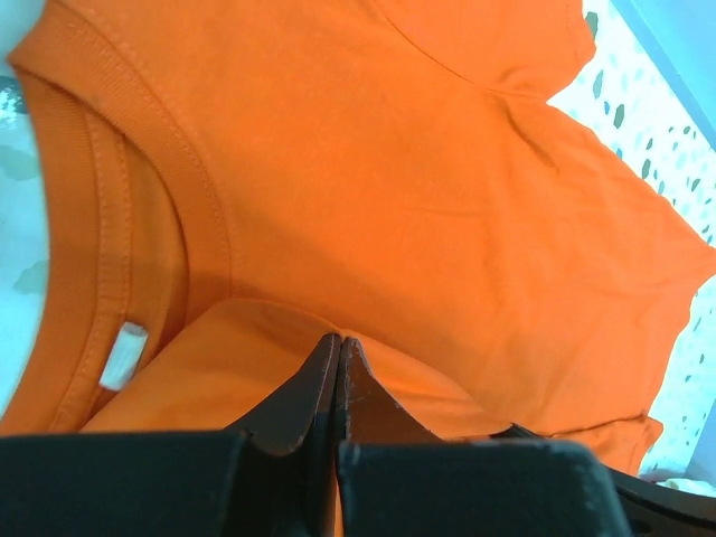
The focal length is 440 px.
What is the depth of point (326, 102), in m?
0.20
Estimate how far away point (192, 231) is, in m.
0.18
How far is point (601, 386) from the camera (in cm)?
42.5
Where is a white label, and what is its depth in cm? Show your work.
Position in the image: (125, 355)
Edge pixels: (110, 390), (137, 326)
Size in the image = √((137 - 110)² + (390 - 326)²) = 69 px
True size ≈ 2.8 cm
Distance from the camera = focal length · true size / size in the image = 440 · 2.8 / 69 = 17.9 cm
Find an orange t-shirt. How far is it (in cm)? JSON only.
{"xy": [276, 173], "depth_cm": 19.6}
